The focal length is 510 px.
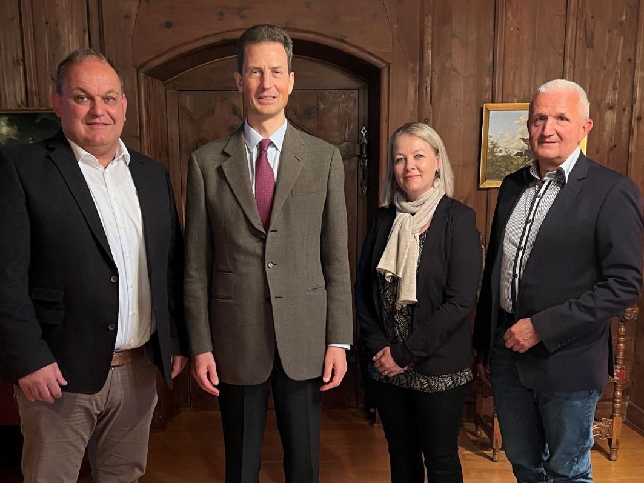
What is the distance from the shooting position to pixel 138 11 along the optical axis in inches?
109

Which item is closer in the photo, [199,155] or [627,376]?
[199,155]

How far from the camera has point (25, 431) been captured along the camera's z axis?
154 centimetres

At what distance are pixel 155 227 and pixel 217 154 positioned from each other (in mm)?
307

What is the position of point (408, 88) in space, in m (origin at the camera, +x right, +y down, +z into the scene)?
(0.49, -0.87, 2.92)

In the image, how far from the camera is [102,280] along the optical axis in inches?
58.5

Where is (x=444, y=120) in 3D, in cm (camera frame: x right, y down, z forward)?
(71, -70, 298)

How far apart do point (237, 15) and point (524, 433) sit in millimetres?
2448

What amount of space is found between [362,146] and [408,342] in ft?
5.73

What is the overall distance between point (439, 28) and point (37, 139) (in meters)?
2.36

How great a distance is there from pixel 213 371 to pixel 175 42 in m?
1.97

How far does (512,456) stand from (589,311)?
2.06ft

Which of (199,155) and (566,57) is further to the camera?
(566,57)

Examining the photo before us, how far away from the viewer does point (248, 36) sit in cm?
152

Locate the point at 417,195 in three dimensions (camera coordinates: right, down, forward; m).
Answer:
(0.34, -0.16, 1.80)

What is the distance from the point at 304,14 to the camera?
2803 millimetres

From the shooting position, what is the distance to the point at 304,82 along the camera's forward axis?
3150 mm

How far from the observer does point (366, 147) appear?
10.5 ft

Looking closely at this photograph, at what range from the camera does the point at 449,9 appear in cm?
289

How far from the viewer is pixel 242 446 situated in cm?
164

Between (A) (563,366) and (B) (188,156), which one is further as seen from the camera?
(B) (188,156)
